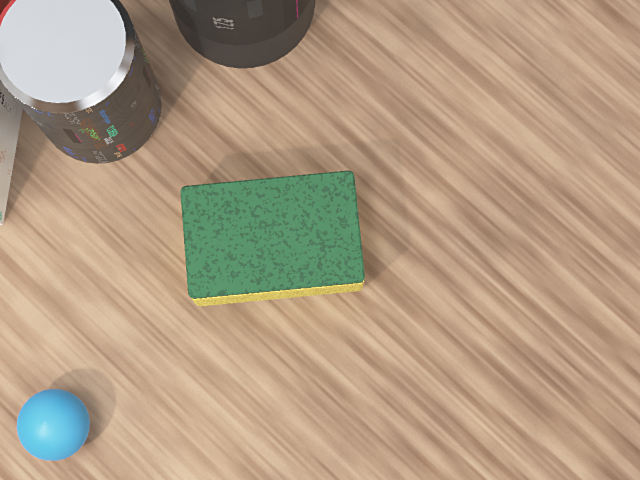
true distance the can located at (80, 75) to the sponge located at (272, 238) (inches) = 5.5
the spot at pixel (616, 270) distance from lens (inches) = 26.9
the can located at (80, 75) depth (from camera) (inches) = 23.3
viewer distance to the ball located at (53, 424) (inches) = 24.7
the sponge located at (272, 238) distance from lens (inches) = 25.5
